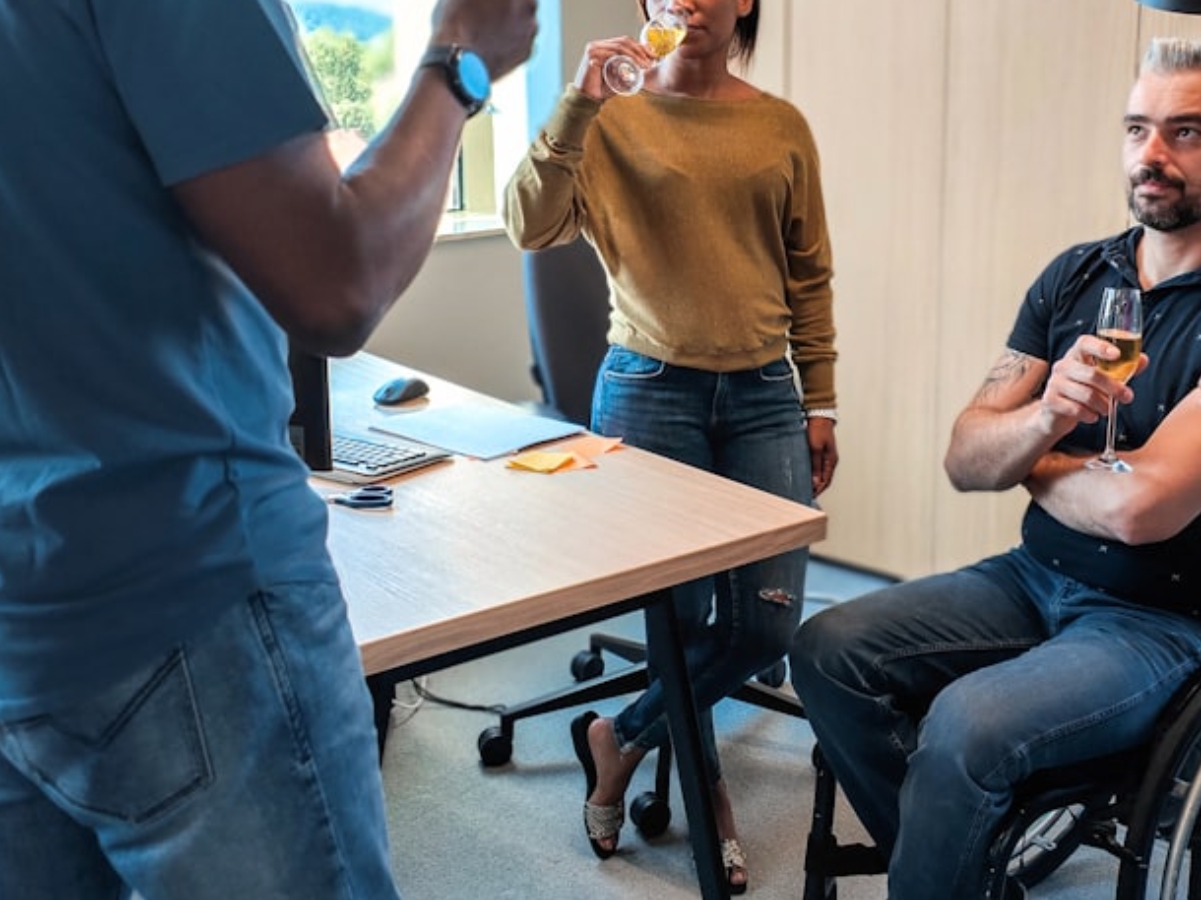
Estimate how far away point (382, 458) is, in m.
1.851
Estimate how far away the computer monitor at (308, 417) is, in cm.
177.0
